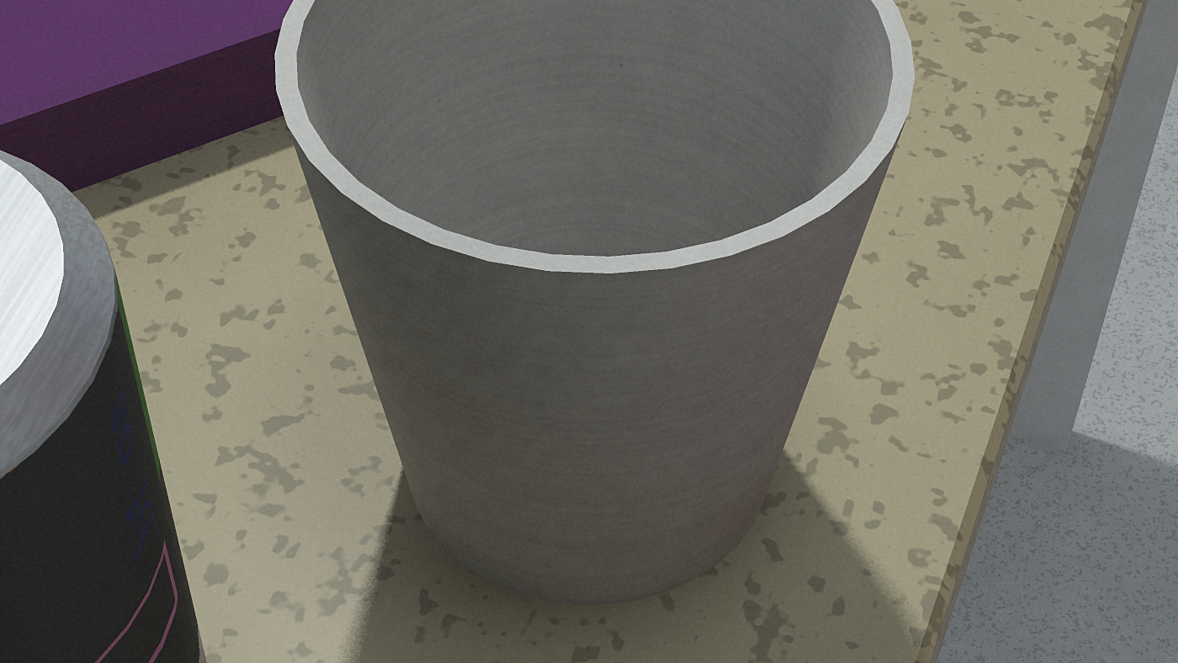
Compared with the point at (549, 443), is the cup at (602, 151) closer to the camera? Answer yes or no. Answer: no
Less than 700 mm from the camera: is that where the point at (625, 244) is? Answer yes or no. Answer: yes
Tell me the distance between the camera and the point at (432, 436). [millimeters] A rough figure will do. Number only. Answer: 294
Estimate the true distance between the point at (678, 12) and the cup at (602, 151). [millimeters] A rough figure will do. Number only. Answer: 30
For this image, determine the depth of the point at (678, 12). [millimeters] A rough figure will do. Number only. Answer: 316
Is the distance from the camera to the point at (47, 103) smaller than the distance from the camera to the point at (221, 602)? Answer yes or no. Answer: no
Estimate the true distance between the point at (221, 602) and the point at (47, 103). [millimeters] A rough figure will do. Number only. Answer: 109
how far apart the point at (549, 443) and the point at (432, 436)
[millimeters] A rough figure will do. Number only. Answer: 22
